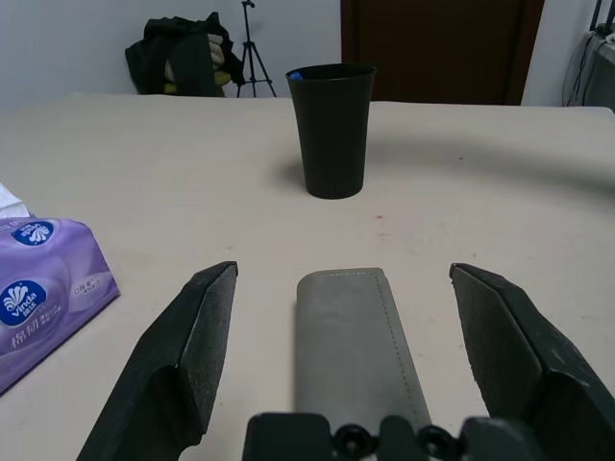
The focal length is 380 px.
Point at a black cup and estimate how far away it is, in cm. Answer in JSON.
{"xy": [332, 130], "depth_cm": 33.7}
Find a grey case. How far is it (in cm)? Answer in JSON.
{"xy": [351, 347], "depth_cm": 18.8}
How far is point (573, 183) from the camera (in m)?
0.372
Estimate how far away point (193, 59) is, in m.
1.593
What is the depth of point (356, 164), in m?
0.368
